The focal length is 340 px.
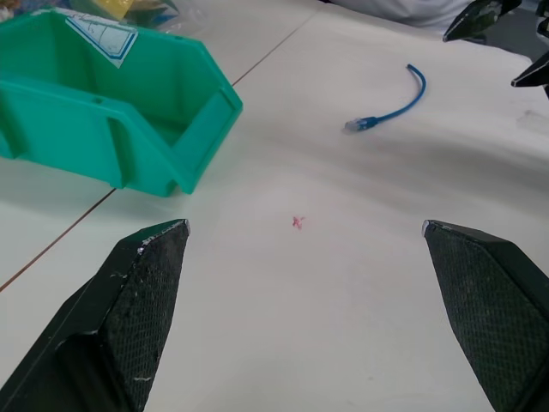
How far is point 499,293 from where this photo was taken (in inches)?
2.70

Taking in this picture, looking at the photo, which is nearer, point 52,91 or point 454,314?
point 454,314

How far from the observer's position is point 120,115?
0.194 metres

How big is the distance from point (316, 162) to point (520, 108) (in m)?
0.336

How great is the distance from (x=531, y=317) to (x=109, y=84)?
33.8 centimetres

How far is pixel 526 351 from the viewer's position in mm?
62

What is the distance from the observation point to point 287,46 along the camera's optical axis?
1.636 ft

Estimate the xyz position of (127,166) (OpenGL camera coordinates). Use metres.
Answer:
(-0.101, 0.028, -0.231)

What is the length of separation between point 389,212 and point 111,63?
0.877 ft

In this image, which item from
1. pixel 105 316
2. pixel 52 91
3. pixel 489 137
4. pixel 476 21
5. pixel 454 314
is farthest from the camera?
pixel 489 137

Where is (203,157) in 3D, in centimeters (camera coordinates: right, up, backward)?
(-5.2, 3.6, -24.7)

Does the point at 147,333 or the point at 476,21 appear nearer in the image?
the point at 147,333

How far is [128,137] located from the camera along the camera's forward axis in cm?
20.9

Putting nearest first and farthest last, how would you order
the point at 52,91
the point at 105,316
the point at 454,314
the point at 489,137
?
the point at 105,316, the point at 454,314, the point at 52,91, the point at 489,137

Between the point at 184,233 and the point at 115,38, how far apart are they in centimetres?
24.8

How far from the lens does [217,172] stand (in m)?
0.279

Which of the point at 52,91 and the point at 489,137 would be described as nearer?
the point at 52,91

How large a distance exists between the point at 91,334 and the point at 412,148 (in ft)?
1.142

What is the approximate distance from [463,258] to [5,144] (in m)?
0.278

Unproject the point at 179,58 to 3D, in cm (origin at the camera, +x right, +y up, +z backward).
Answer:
(-7.7, 12.1, -27.4)

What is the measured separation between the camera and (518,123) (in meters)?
0.418

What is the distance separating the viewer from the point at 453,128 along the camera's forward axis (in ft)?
1.277

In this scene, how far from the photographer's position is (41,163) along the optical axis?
0.252 metres
